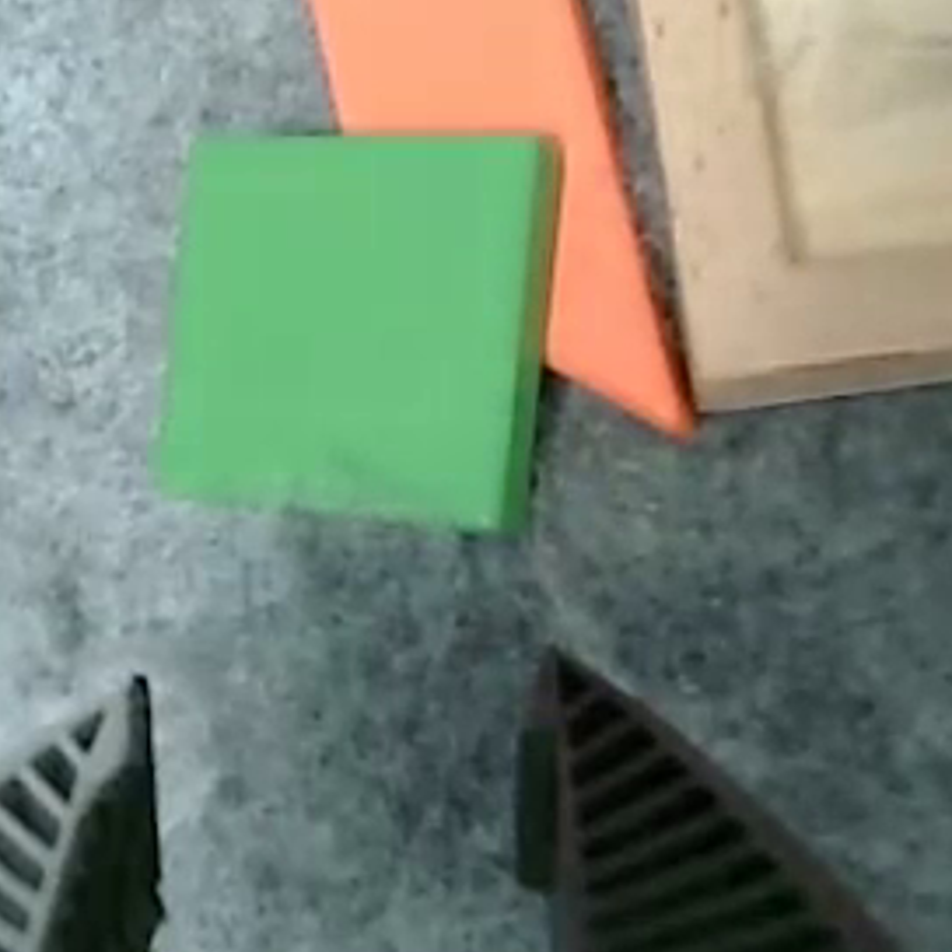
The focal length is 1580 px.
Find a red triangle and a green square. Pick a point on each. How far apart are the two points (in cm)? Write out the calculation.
Red triangle: pixel (449, 26), depth ≈ 15.4 cm
Green square: pixel (365, 271), depth ≈ 14.4 cm
Difference across the image ≈ 2.6 cm
Depth difference = 15.4 − 14.4 = 1.0 cm
Total distance = √(difference across the image² + depth difference²) = √(2.6² + 1.0²) = 2.8 cm
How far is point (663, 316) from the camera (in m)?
0.14
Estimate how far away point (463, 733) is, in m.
0.14
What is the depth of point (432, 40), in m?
0.15
